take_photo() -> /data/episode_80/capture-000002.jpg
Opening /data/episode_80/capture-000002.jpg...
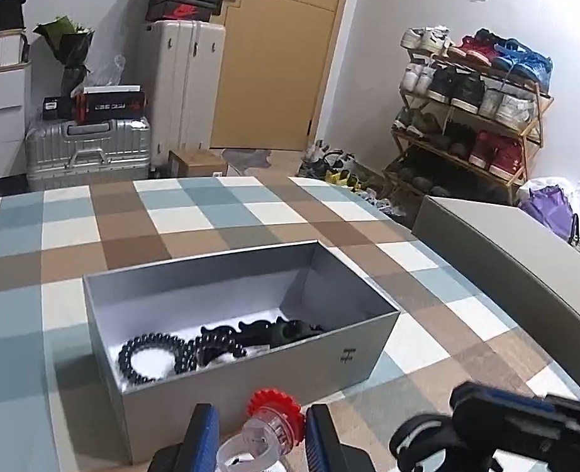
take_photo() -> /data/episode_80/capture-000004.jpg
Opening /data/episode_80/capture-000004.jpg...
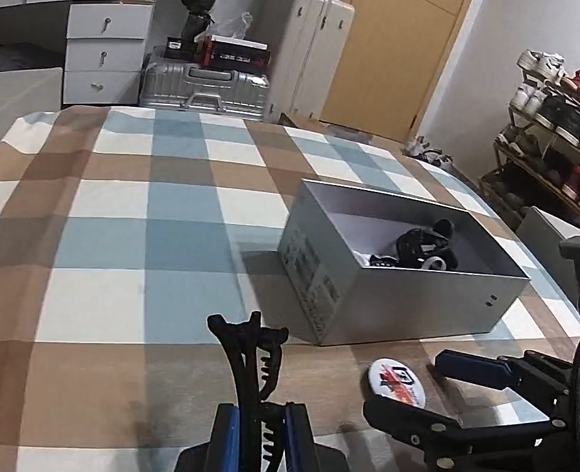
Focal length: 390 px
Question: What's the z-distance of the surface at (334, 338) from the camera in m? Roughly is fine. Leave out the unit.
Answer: 0.2

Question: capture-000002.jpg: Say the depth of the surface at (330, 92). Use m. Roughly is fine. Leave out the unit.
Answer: 2.5

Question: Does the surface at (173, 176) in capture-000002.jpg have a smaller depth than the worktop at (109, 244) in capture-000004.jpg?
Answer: No

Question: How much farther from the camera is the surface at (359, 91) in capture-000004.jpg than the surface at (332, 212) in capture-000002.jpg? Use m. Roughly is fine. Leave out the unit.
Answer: 1.7

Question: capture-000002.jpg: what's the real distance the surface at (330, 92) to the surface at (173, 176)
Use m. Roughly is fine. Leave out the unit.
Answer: 1.4

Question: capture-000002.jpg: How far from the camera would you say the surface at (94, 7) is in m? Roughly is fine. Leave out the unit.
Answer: 1.5

